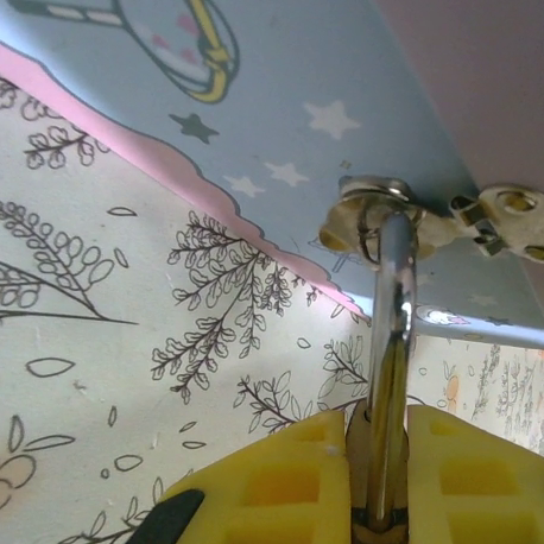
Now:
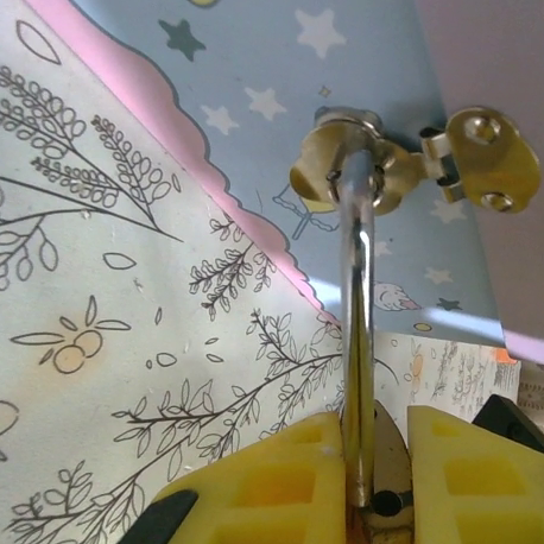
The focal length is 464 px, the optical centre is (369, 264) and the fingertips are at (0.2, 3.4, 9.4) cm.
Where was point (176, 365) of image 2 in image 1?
[143, 465]
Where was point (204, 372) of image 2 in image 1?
[182, 463]
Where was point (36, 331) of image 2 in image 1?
out of view
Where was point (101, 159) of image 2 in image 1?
[10, 252]
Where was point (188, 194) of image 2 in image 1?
[140, 266]
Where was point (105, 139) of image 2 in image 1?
[12, 227]
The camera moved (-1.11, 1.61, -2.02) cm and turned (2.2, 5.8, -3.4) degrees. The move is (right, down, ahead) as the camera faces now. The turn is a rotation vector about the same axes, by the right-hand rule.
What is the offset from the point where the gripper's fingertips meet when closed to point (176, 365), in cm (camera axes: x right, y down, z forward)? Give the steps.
Same point in image 1: (143, 465)
Lens distortion: small
With the camera's turn undone = (143, 465) rotated by (-2.2, -5.8, 3.4) degrees = (64, 483)
Shift in y = 483 - 365 = 118 px
Pixels from centre = 483 - 264 = 219 px
Depth = (focal length · move down - pixels from centre · move ahead) / shift = (464 · 1.61 - 219 · (-2.02)) / 118 = (747.04 - (-442.38)) / 118 = 1189.42 / 118 = 10.1 cm
Right of the camera = (x - centre x) · depth / focal length = (176 - 369) · 10.1 / 464 = -4.2 cm
Down from the camera = (y - centre y) · depth / focal length = (365 - 264) · 10.1 / 464 = 2.2 cm
From the fingertips = (right, down, depth) - fingertips = (-4.2, 2.2, 10.1) - (0.2, 3.4, 9.4) = (-4.4, -1.2, 0.7) cm
Is that point where the fingertips would close? maybe
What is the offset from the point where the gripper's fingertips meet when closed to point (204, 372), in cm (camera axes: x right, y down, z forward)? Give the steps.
Same point in image 1: (182, 463)
Lens distortion: small
With the camera's turn undone = (182, 463) rotated by (-2.2, -5.8, 3.4) degrees = (108, 481)
Shift in y = 481 - 372 = 109 px
Pixels from centre = 481 - 264 = 217 px
Depth = (focal length · move down - pixels from centre · move ahead) / shift = (464 · 1.61 - 217 · (-2.02)) / 109 = (747.04 - (-438.34)) / 109 = 1185.38 / 109 = 10.9 cm
Right of the camera = (x - centre x) · depth / focal length = (204 - 369) · 10.9 / 464 = -3.9 cm
Down from the camera = (y - centre y) · depth / focal length = (372 - 264) · 10.9 / 464 = 2.5 cm
From the fingertips = (right, down, depth) - fingertips = (-3.9, 2.5, 10.9) - (0.2, 3.4, 9.4) = (-4.1, -0.9, 1.5) cm
Is that point where the fingertips would close? no
